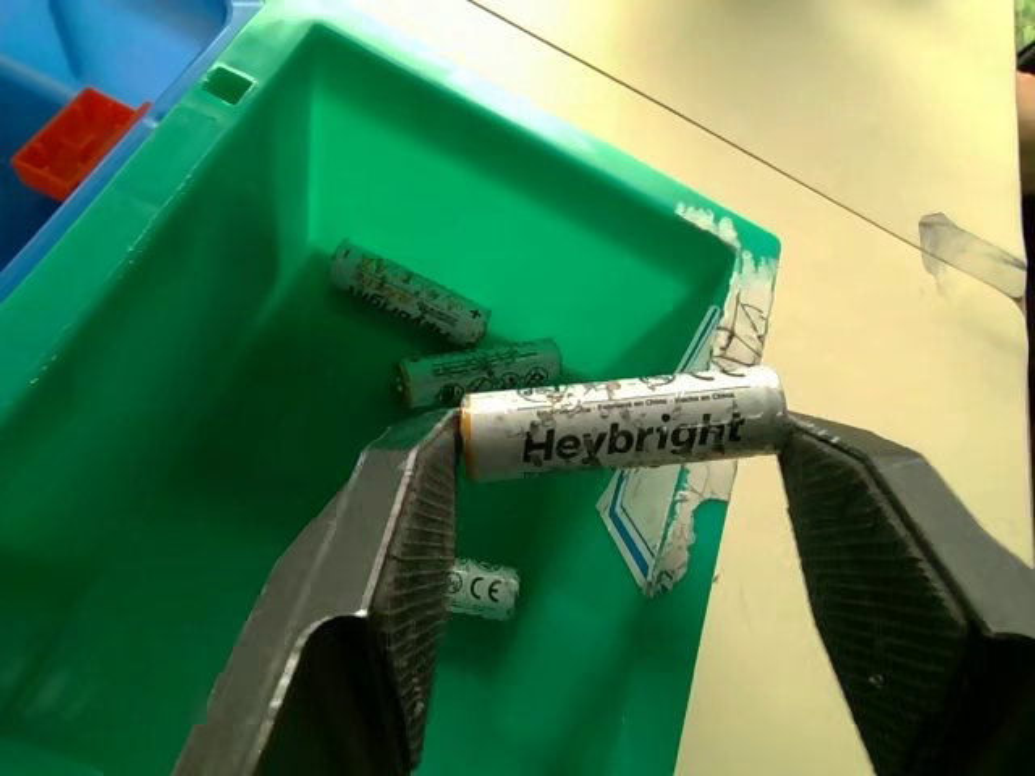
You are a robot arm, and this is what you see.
(1) Determine the physical width of the white battery. Give it in mm. Just the number.
Solution: 14
(2) Estimate the actual length of the white battery. Give it in mm. Just the number.
Solution: 49
(3) Report the depth value at the white battery. Give it in mm. Just the number.
Solution: 98
